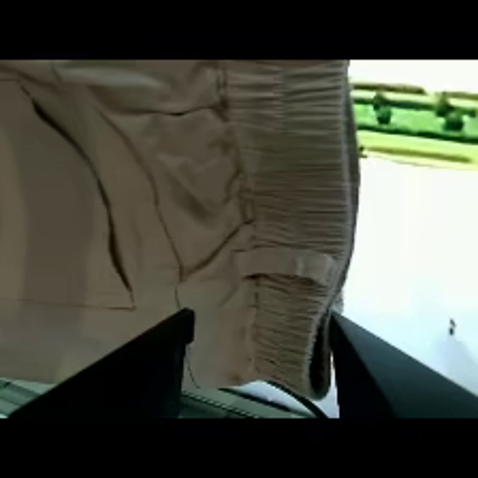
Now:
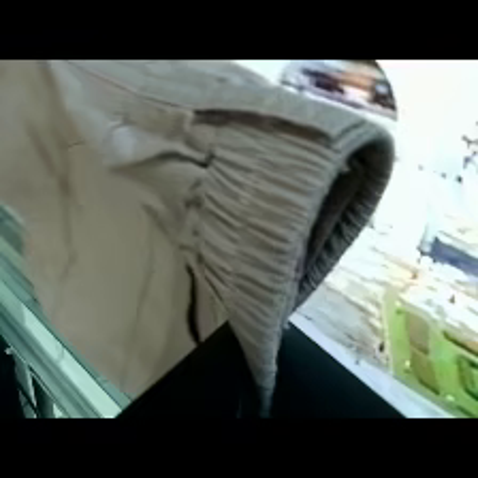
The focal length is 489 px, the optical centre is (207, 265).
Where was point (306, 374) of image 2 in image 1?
on the gripper
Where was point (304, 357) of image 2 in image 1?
on the gripper
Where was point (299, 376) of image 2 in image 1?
on the gripper
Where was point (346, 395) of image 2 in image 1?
on the gripper
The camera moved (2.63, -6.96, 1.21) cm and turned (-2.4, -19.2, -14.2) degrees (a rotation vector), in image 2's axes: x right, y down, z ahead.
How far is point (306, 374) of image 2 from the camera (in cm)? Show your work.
In image 1: it moves with the camera, so can't triangulate
Estimated depth: about 11.6 cm
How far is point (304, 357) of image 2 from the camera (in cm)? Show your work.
In image 1: it moves with the camera, so can't triangulate
Estimated depth: about 12.5 cm
